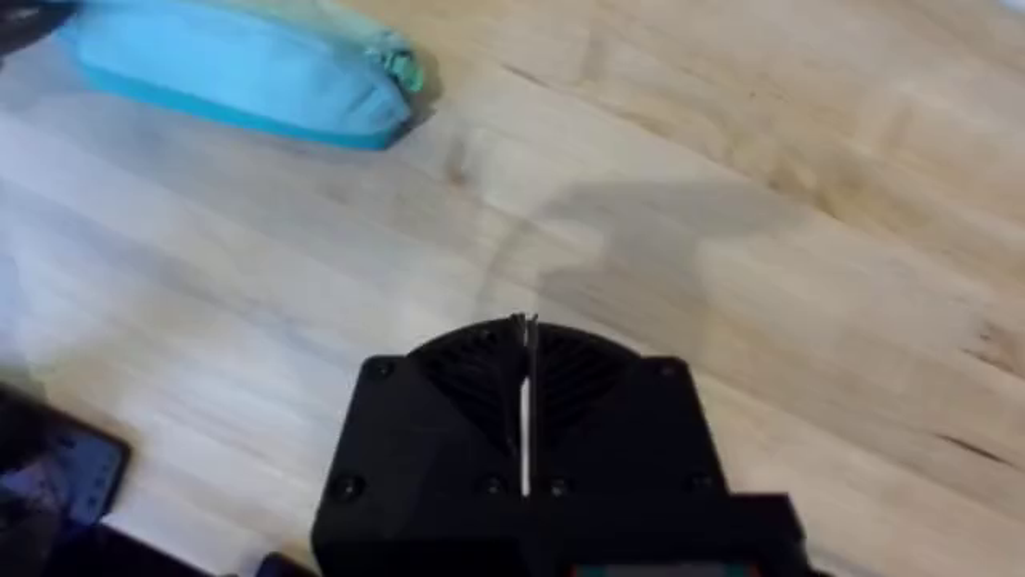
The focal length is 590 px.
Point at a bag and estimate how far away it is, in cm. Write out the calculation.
Pixel: (241, 72)
Edges: (62, 27), (422, 87)
Size in the image = √((422 − 62)² + (87 − 27)²) = 365 px
Real size ≈ 21.7 cm
Depth = focal length × real size ÷ size in the image = 590 × 21.7 ÷ 365 = 35.1 cm
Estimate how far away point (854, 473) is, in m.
0.415
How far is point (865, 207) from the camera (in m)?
0.397
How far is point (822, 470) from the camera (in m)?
0.416
